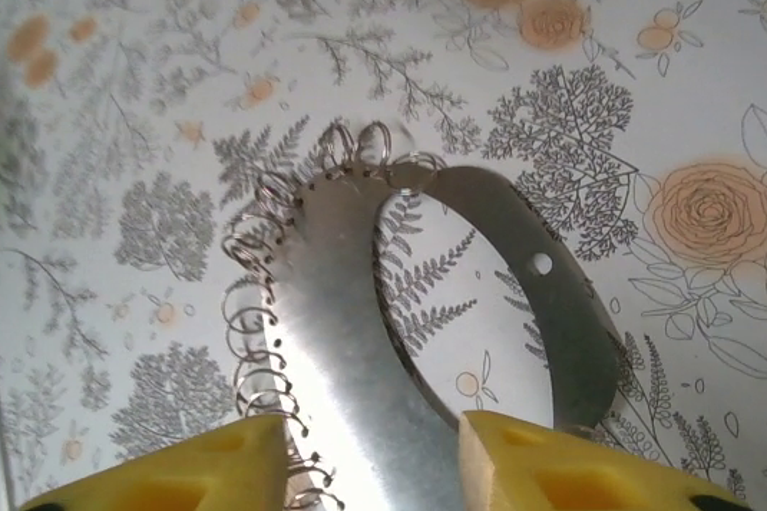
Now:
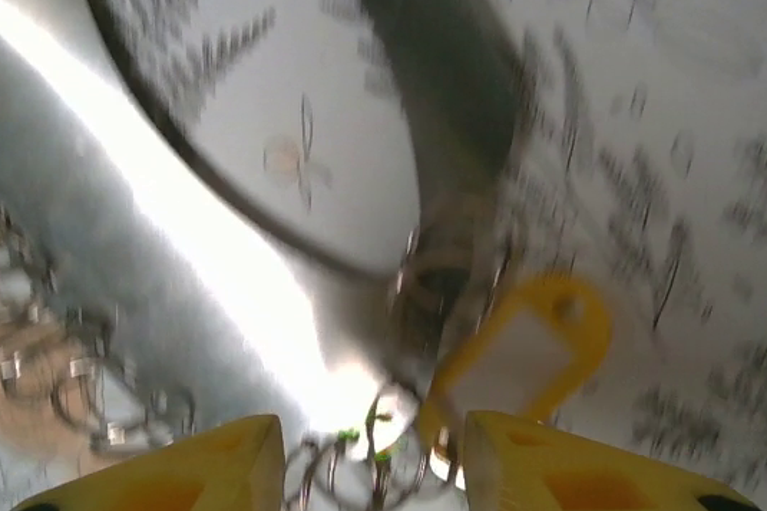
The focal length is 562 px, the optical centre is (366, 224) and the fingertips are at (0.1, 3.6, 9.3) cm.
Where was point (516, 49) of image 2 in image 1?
[620, 343]
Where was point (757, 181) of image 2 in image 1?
out of view
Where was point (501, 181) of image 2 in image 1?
[606, 421]
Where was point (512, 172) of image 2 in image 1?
[614, 417]
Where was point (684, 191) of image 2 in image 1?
[735, 449]
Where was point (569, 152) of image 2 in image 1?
[653, 411]
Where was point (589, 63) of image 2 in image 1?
[667, 359]
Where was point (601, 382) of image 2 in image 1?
out of view
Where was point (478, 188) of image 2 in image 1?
[591, 422]
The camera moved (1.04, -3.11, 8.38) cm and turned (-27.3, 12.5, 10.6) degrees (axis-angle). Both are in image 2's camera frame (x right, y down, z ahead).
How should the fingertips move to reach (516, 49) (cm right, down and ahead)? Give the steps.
Same point in image 1: (620, 343)
Lens distortion: small
Corrected for the turn = (620, 343) rotated by (27.3, -12.5, -10.6) degrees = (480, 35)
Shift in x = 480 - 516 = -36 px
Pixels from centre = 480 - 366 = 114 px
Depth = (focal length * move right - pixels from centre * move ahead) / shift = (562 * 1.04 - 114 * 8.38) / (-36) = (584.48 - 955.32) / (-36) = -370.84 / (-36) = 10.3 cm
Right of the camera = (x - centre x) * depth / focal length = (516 - 366) * 10.3 / 562 = 2.7 cm
Down from the camera = (y - centre y) * depth / focal length = (49 - 224) * 10.3 / 562 = -3.2 cm
Offset = (right, down, depth) - fingertips = (2.7, -3.2, 10.3) - (0.1, 3.6, 9.3) = (2.6, -6.8, 1.0) cm
Is that point where the fingertips would close? no
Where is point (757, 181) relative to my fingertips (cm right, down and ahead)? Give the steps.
Same point in image 1: out of view, so can't triangulate
Depth ≈ 10.7 cm
Right of the camera ≈ 7.6 cm
Down from the camera ≈ -0.8 cm
Offset = (right, down, depth) - fingertips = (7.6, -0.8, 10.7) - (0.1, 3.6, 9.3) = (7.5, -4.4, 1.4) cm
Is that point where the fingertips would close? no
